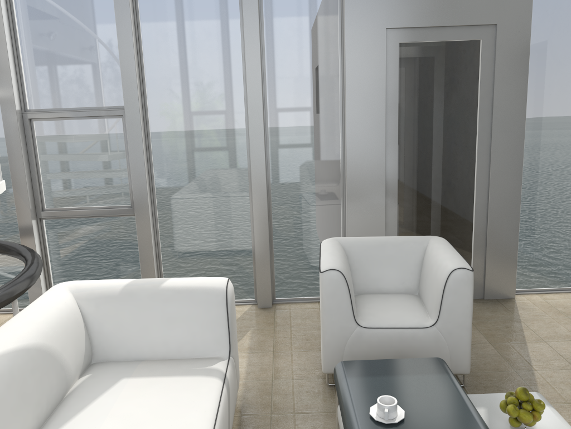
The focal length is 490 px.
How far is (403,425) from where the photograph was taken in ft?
5.99

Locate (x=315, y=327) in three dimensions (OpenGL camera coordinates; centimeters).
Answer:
(22, -82, -359)

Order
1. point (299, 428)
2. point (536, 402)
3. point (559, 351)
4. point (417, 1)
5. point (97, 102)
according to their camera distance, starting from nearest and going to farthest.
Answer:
point (536, 402)
point (299, 428)
point (559, 351)
point (417, 1)
point (97, 102)

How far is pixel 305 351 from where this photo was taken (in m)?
3.24

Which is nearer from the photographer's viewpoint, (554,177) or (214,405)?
(214,405)

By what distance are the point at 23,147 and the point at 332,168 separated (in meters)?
2.36

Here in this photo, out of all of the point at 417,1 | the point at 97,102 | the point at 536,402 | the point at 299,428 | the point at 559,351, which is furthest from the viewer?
the point at 97,102

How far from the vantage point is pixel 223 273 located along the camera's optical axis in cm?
405

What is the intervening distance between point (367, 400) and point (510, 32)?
115 inches

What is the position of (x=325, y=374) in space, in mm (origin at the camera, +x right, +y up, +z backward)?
(241, -952, -2946)

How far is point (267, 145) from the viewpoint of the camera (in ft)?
12.6

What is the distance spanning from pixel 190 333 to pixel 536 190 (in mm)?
2980

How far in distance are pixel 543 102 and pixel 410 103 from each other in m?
1.05

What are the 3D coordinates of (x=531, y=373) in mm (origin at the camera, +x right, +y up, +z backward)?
(1431, -922, -2874)

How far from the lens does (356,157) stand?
3750 millimetres

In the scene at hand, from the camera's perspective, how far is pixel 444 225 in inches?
153

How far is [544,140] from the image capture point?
12.6ft

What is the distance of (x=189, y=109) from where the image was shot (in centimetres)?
378

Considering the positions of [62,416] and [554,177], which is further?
[554,177]

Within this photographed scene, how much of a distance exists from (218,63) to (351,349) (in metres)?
2.29

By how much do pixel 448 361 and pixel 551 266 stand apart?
191 centimetres

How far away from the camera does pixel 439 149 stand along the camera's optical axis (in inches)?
149

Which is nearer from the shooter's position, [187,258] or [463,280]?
[463,280]
